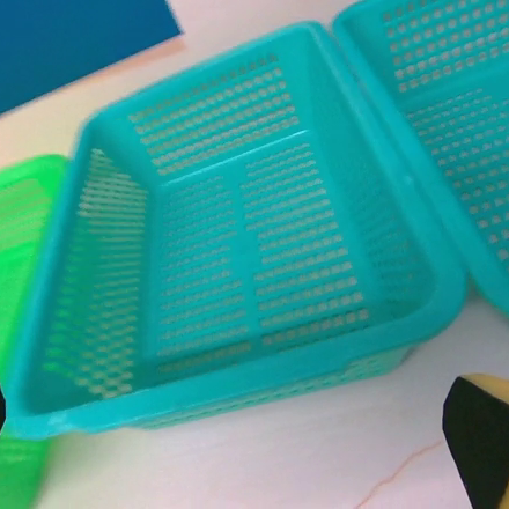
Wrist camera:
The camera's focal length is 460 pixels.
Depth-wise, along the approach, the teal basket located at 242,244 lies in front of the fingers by 29.4 centimetres.
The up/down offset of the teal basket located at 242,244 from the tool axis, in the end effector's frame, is 12.4 centimetres down.
